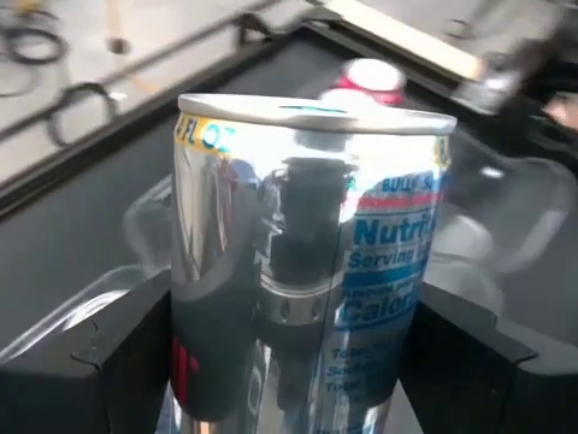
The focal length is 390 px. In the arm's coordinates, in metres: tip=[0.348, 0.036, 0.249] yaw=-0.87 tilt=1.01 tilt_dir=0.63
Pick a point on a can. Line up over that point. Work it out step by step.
Can: pixel (311, 241)
Going straight down, the gripper lands at: (277, 288)
Error right in the picture ≈ -0.002 m
Error up in the picture ≈ -0.014 m (measured parallel to the ground, though from here the point appears above the landing spot)
Picture right, in the arm's axes = (cos(yaw), sin(yaw)) = (cos(-0.87), sin(-0.87)) = (0.645, -0.764)
Picture up, in the arm's axes = (-sin(yaw), cos(yaw)) = (0.764, 0.645)
Move = error right × picture right + error up × picture up = -0.002 × (0.645, -0.764) + (-0.014) × (0.764, 0.645) = (-0.012, -0.008) m
Goal = tip + move = (0.348, 0.036) + (-0.012, -0.008) = (0.336, 0.028) m
Length of the move = √((-0.012)² + (-0.008)²) = 0.014 m
Lined up before the move (within 0.02 m)? 0.014 < 0.02, so yes
